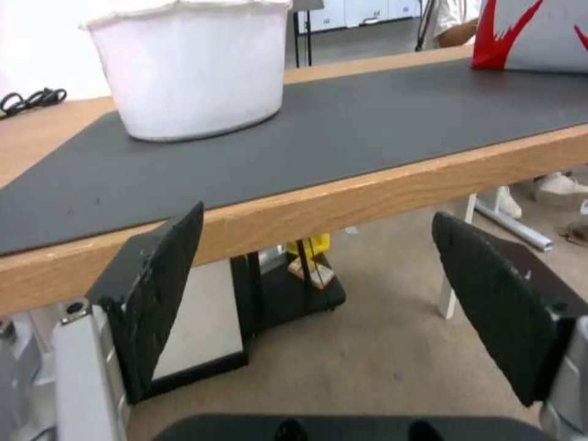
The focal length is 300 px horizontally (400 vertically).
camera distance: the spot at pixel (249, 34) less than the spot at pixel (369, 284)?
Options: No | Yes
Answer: Yes
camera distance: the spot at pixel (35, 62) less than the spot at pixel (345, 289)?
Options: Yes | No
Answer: Yes
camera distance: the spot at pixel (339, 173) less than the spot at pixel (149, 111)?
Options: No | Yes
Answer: Yes
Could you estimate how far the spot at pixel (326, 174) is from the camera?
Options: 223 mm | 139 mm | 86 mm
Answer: 223 mm
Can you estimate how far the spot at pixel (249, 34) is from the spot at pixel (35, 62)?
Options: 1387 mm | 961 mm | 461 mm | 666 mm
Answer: 666 mm
